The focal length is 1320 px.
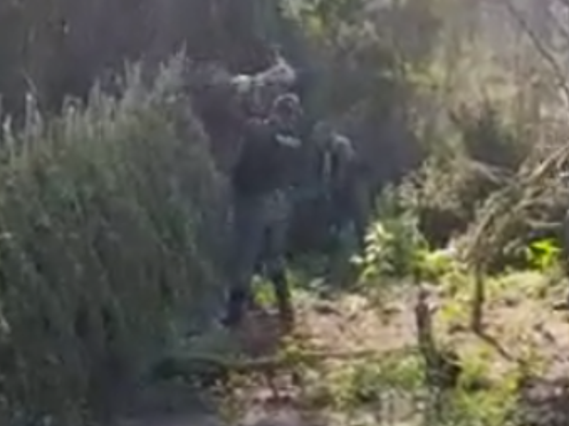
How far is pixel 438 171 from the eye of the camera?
691 cm

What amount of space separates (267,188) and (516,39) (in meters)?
2.76

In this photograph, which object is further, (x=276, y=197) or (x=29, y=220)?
(x=276, y=197)

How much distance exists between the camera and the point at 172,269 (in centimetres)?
367

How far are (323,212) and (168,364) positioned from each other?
221cm

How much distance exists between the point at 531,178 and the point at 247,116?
108cm

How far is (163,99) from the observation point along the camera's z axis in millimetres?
4396

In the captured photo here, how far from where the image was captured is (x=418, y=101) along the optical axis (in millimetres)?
7865

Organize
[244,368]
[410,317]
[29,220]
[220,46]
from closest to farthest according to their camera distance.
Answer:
[29,220] → [244,368] → [410,317] → [220,46]

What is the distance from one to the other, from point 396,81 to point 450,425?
5.14 meters

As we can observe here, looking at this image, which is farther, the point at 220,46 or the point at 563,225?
the point at 220,46

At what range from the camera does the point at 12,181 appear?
2649mm

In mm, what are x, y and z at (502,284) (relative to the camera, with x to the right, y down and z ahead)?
(875, 286, 5279)

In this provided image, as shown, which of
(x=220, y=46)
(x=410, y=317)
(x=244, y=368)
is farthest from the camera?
(x=220, y=46)

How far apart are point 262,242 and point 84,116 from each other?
5.05 feet

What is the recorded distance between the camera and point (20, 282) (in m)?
2.50

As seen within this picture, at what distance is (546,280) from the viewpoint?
524 centimetres

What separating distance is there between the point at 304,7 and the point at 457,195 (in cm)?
184

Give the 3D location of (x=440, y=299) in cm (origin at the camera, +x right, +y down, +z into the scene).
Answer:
(60, 33, 510)

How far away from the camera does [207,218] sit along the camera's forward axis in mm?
4281

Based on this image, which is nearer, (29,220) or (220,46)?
(29,220)

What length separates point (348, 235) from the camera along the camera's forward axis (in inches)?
256

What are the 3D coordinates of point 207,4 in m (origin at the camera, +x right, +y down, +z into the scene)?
(-0.38, -1.03, 6.49)
